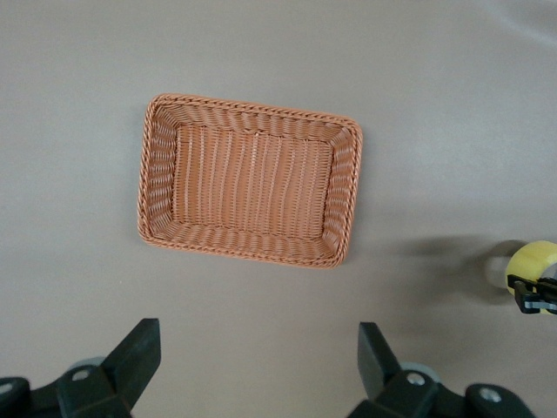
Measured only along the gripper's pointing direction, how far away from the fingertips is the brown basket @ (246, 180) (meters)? 0.436 m
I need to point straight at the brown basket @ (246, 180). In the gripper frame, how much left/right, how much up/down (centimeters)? Left 5.1 cm, up 8.0 cm
